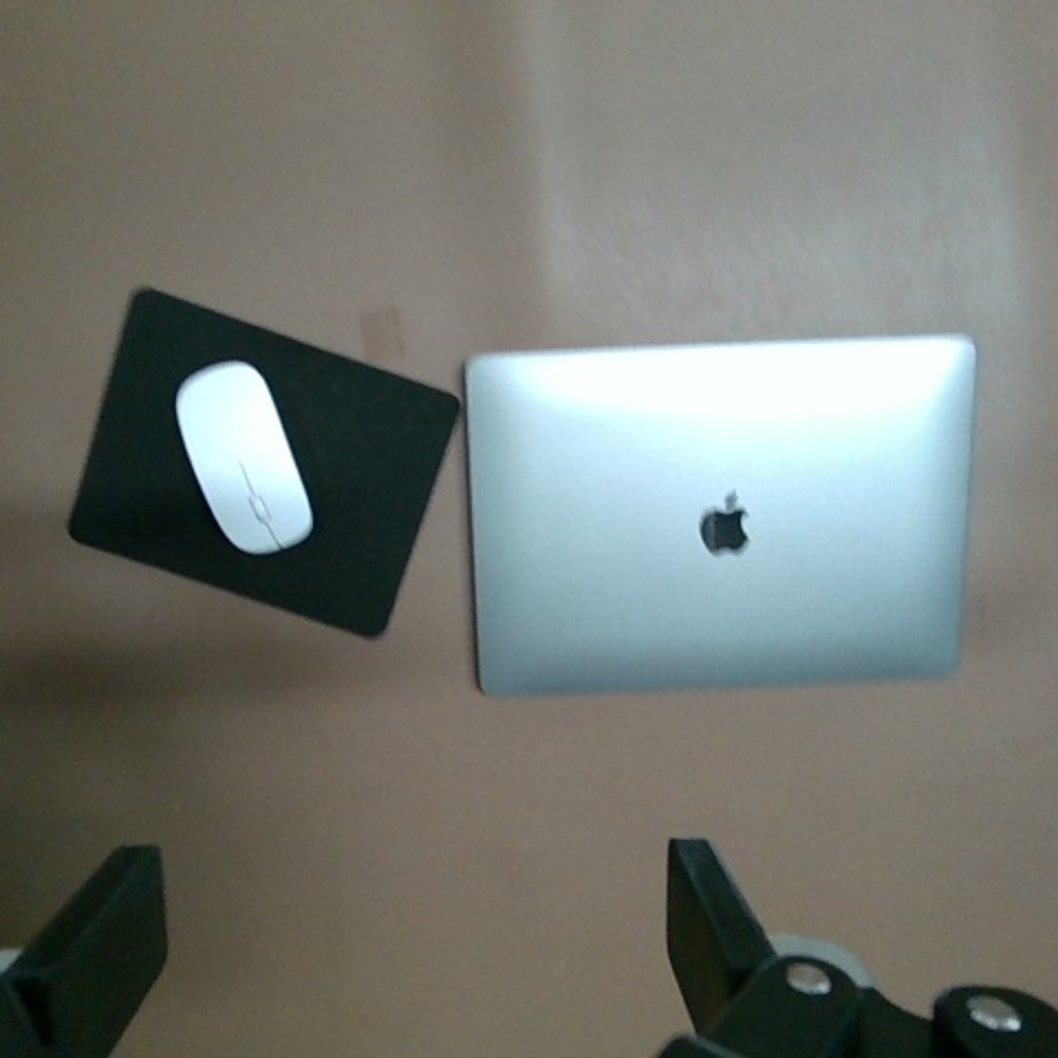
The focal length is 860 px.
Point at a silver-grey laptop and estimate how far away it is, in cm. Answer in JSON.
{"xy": [704, 516], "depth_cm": 51.6}
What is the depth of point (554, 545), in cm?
52.0
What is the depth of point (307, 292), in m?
0.501
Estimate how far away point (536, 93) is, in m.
0.481
